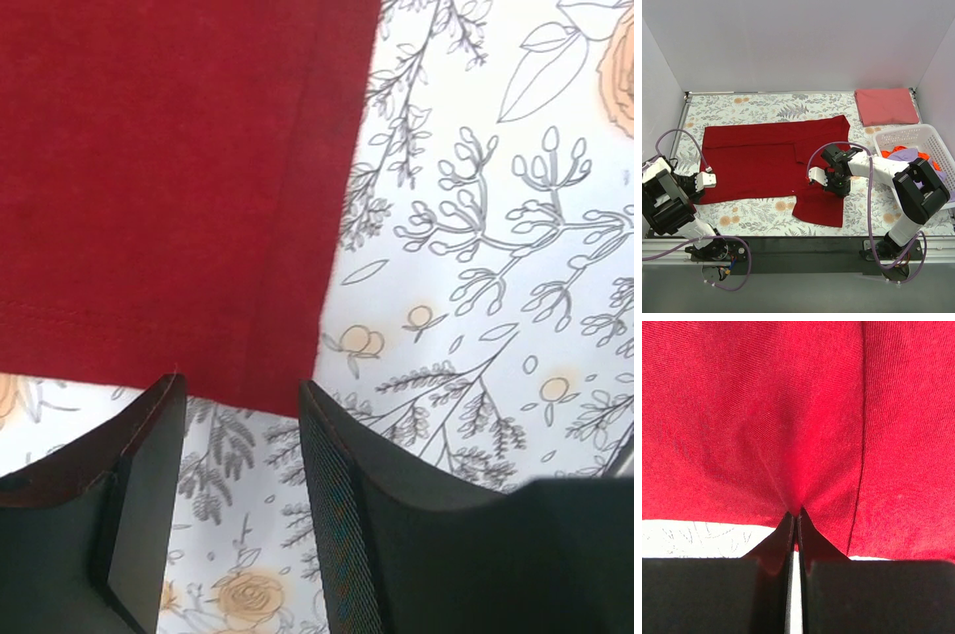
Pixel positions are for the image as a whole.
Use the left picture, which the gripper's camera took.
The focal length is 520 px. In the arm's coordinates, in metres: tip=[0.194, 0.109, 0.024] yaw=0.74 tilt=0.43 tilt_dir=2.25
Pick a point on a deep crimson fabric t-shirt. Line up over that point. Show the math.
Deep crimson fabric t-shirt: pixel (82, 172)
Spot straight below the gripper: (237, 359)
Error right in the image ≈ -0.041 m
Error up in the image ≈ 0.058 m
Image right, in the arm's axes = (cos(yaw), sin(yaw)) = (cos(0.74), sin(0.74)) = (0.738, 0.674)
Image up, in the arm's axes = (-sin(yaw), cos(yaw)) = (-0.674, 0.738)
Move = error right * image right + error up * image up = -0.041 * (0.738, 0.674) + 0.058 * (-0.674, 0.738) = (-0.069, 0.015) m
New position = tip + move = (0.194, 0.109) + (-0.069, 0.015) = (0.125, 0.124) m
Distance to move = sqrt((-0.069)^2 + 0.015^2) = 0.071 m
Already lined up (within 0.02 m)? 0.071 >= 0.02, so no
